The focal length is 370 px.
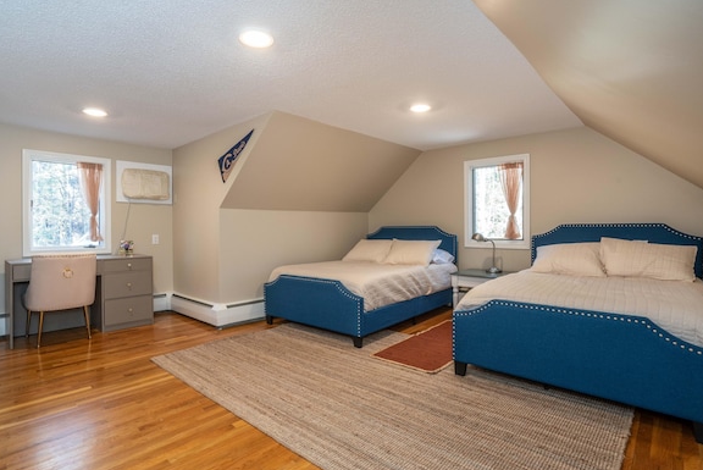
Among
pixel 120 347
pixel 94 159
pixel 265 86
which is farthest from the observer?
pixel 94 159

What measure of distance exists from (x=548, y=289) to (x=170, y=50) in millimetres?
2887

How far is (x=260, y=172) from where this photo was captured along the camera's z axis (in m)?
3.89

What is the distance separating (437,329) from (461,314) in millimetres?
1290

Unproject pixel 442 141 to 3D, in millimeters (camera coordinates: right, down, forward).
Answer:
(1121, -1163, 4571)

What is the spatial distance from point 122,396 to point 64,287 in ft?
5.61

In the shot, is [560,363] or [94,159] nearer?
[560,363]

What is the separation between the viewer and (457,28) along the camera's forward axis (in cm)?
192

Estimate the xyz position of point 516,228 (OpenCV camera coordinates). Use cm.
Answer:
(198, -8, 445)

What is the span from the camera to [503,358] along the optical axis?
99.1 inches

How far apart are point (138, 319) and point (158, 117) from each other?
2.22m

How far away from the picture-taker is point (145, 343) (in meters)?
3.55

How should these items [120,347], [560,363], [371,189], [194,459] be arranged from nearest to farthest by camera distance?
[194,459], [560,363], [120,347], [371,189]

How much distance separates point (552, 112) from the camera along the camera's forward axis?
340 cm

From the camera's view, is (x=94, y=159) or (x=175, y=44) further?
(x=94, y=159)

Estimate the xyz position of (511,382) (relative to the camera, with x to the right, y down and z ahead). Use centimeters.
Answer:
(111, 102, 260)

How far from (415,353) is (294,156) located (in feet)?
7.65

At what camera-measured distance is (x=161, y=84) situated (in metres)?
2.67

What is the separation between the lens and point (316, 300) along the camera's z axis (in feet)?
11.9

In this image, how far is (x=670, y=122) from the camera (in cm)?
199

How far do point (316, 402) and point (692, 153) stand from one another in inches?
111

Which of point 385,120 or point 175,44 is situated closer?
point 175,44

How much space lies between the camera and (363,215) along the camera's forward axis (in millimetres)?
5840
